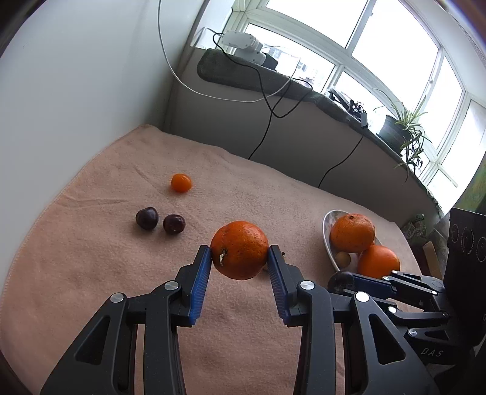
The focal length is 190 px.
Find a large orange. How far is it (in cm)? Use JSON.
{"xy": [240, 244], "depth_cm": 11.3}
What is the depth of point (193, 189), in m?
0.255
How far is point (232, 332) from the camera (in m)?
0.136
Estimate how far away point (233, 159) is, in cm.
35.2
